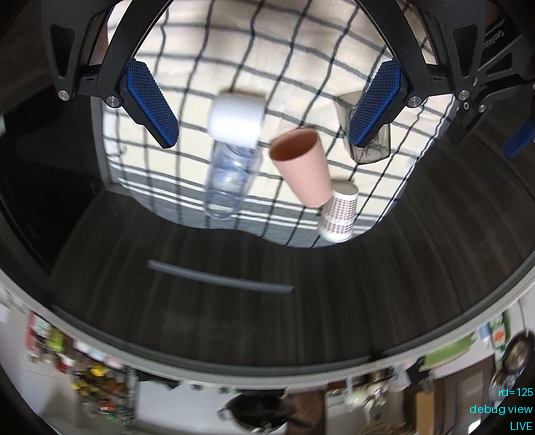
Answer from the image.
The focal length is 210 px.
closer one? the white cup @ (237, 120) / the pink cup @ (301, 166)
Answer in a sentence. Comparing the white cup @ (237, 120) with the pink cup @ (301, 166), the nearer to the camera is the white cup.
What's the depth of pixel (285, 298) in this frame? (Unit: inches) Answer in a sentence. The estimated depth of pixel (285, 298) from the camera is 30.5in.
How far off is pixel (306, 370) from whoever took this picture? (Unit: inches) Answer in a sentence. The depth of pixel (306, 370) is 22.0in.
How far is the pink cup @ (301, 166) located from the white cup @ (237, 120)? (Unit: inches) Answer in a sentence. The direct distance between the pink cup @ (301, 166) and the white cup @ (237, 120) works out to 4.0in.
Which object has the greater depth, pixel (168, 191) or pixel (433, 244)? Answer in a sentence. For pixel (168, 191) versus pixel (433, 244), the deeper object is pixel (433, 244).
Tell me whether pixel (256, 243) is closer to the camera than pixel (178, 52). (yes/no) no
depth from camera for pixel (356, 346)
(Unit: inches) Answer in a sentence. From the viewpoint of this photo, pixel (356, 346) is 26.0in away.
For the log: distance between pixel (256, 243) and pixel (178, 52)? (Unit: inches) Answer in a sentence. Pixel (256, 243) and pixel (178, 52) sit about 32.7in from each other.
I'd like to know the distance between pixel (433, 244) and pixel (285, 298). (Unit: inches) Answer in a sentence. Pixel (285, 298) lies at a distance from pixel (433, 244) of about 24.7in.
